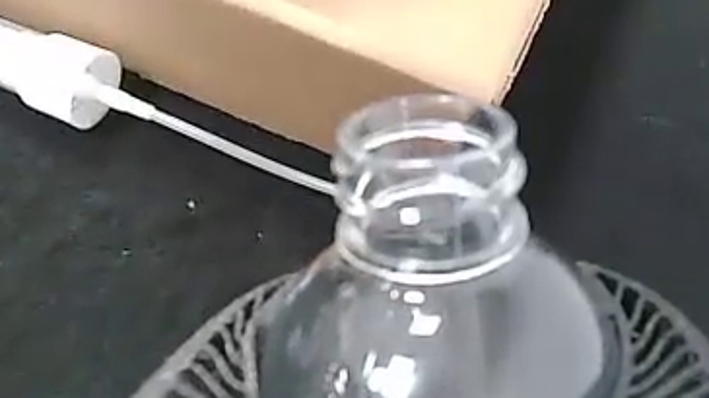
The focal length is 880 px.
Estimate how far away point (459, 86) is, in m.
0.22
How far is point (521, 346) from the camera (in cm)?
12.1
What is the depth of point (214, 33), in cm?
23.8
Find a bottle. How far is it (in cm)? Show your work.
Pixel: (439, 360)
Edge pixels: (261, 356), (618, 356)
Size in pixels = 618 - 261 = 357 px
Physical size ~ 5.2 cm
Distance = focal length * physical size / size in pixels = 880 * 5.2 / 357 = 12.8 cm
